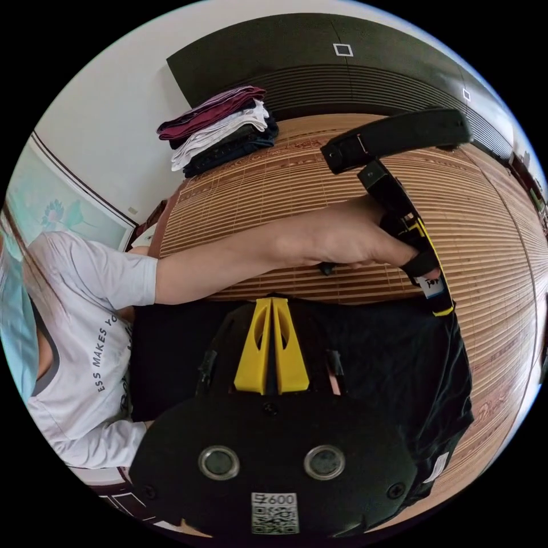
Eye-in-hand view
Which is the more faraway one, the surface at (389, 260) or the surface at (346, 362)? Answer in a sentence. From the camera's viewpoint, the farther of the surface at (389, 260) and the surface at (346, 362) is the surface at (346, 362).
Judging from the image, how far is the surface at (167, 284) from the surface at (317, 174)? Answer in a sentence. The surface at (167, 284) and the surface at (317, 174) sit about 57.7 centimetres from each other.
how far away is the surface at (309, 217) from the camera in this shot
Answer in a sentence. The depth of the surface at (309, 217) is 22.1 centimetres.
